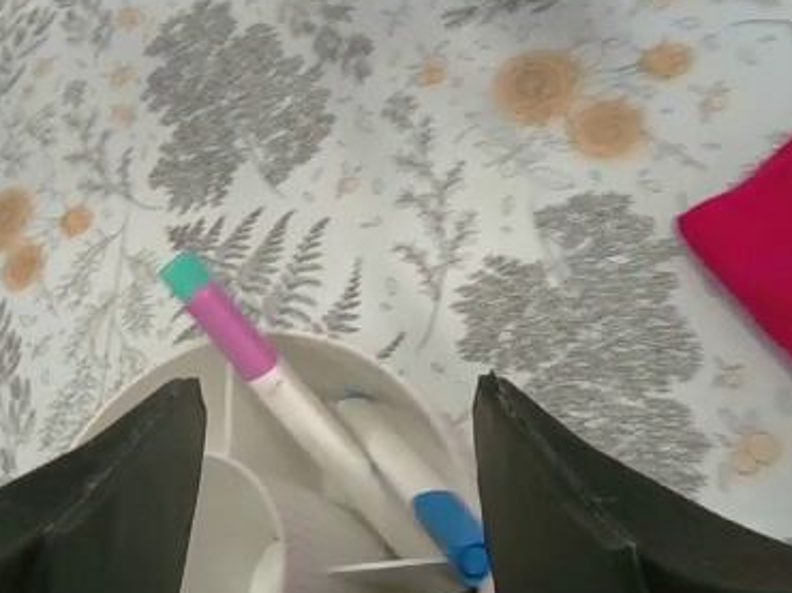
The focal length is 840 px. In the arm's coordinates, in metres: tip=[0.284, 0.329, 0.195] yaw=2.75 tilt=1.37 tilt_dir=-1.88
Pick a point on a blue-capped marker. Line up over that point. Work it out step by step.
Blue-capped marker: at (409, 474)
Where the gripper would land: (457, 498)
Error right in the picture ≈ -0.017 m
Error up in the picture ≈ 0.012 m
Picture right, in the arm's axes = (cos(yaw), sin(yaw)) = (cos(2.75), sin(2.75)) = (-0.924, 0.382)
Picture up, in the arm's axes = (-sin(yaw), cos(yaw)) = (-0.382, -0.924)
Move = error right × picture right + error up × picture up = -0.017 × (-0.924, 0.382) + 0.012 × (-0.382, -0.924) = (0.011, -0.018) m
Target = tip + move = (0.284, 0.329) + (0.011, -0.018) = (0.295, 0.311) m
Distance to move = √(0.011² + (-0.018)²) = 0.021 m
Lined up before the move (within 0.02 m)? 0.021 ≥ 0.02, so no
